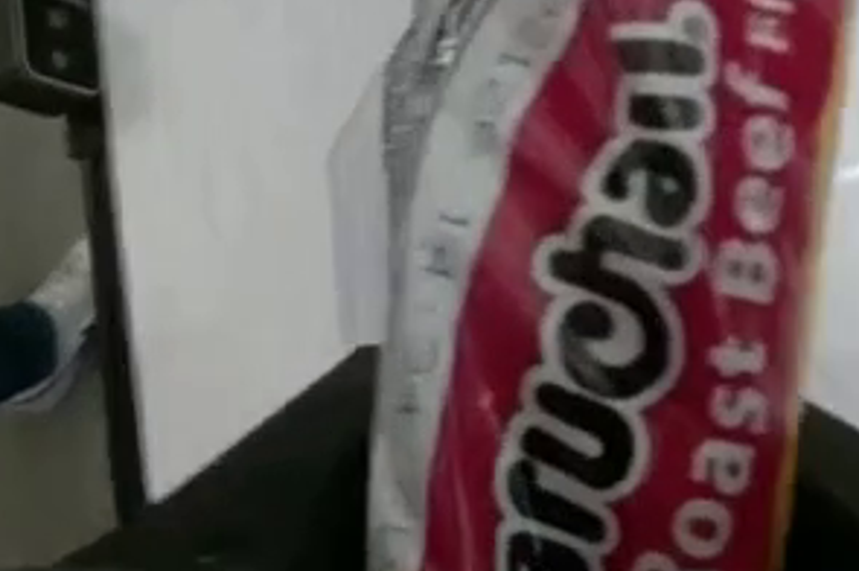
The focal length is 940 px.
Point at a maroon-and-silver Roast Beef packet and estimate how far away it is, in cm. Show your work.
Pixel: (615, 214)
Edge pixels: (386, 188), (817, 237)
Span in pixels = √((817 - 386)² + (237 - 188)²) = 434 px
Actual span ≈ 3.4 cm
Depth = focal length × actual span / span in pixels = 940 × 3.4 / 434 = 7.4 cm
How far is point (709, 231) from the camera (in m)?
0.07
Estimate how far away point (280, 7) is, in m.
0.38
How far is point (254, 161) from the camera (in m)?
0.38
